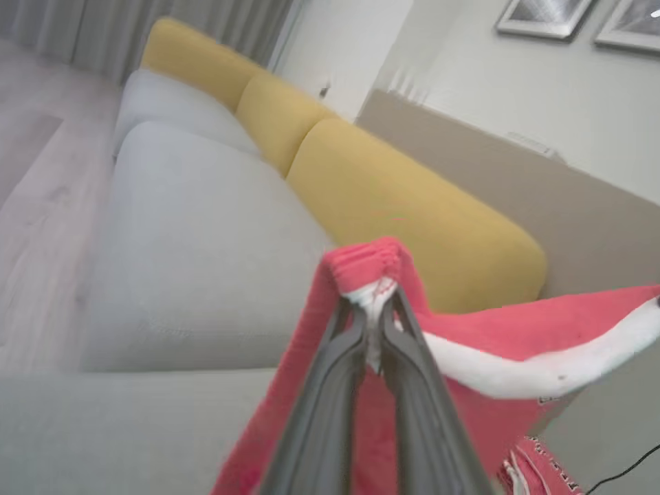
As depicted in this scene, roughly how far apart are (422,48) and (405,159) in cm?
100.9

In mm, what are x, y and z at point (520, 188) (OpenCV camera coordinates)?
(572, -181, 961)

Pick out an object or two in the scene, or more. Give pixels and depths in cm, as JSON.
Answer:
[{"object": "yellow back cushions", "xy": [411, 226], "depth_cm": 88.0}]

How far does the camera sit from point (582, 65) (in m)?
1.122

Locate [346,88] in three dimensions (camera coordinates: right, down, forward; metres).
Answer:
(0.096, -0.918, 1.975)

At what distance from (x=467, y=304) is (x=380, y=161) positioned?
57.1 cm

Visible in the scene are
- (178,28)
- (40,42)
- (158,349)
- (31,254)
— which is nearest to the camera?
(158,349)

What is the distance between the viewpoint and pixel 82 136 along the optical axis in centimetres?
173.2

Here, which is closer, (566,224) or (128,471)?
(128,471)

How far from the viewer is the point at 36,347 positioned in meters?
0.739

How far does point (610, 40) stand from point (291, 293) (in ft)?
4.443

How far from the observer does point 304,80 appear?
2500 mm

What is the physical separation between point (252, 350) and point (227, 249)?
224 millimetres

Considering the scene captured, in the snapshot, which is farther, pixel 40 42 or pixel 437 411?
pixel 40 42

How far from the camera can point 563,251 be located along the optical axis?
0.816 metres

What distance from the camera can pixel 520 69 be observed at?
1338mm

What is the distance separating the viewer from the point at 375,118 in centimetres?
167.4

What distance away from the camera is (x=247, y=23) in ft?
10.071
